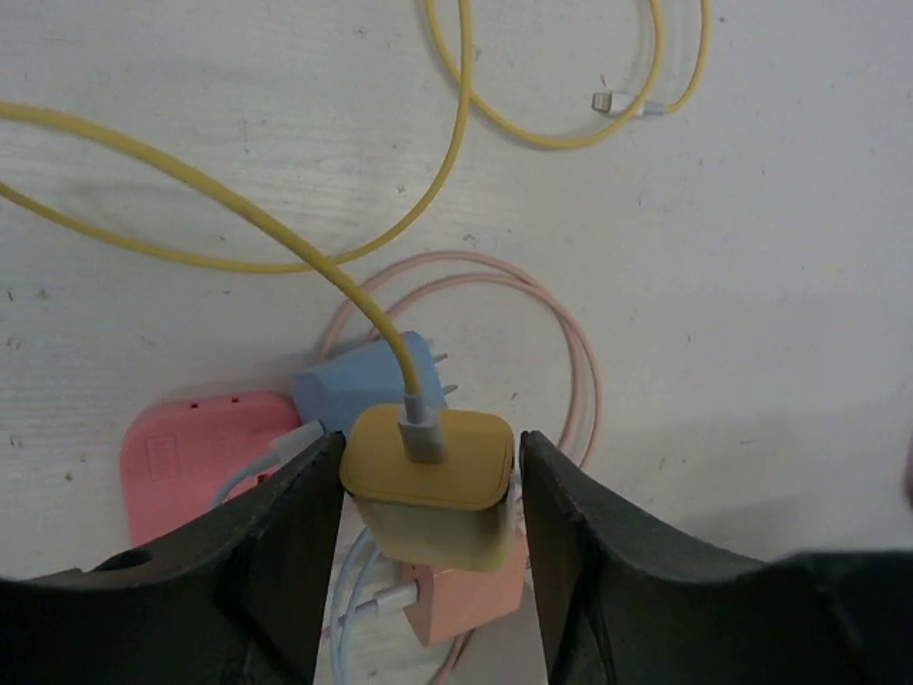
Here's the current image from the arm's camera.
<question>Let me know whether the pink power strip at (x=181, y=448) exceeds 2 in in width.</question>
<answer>Nope.</answer>
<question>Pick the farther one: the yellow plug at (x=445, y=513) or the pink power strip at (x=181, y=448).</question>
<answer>The pink power strip.</answer>
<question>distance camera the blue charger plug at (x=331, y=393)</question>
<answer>17.3 cm.</answer>
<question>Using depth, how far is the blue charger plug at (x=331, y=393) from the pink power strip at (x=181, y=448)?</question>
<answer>5.1 cm.</answer>
